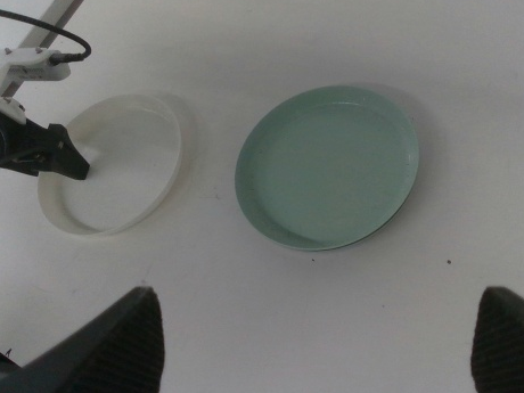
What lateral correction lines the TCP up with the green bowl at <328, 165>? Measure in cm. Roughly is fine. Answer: 3 centimetres right
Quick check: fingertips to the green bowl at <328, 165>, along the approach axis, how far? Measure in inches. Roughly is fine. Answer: Approx. 16 inches
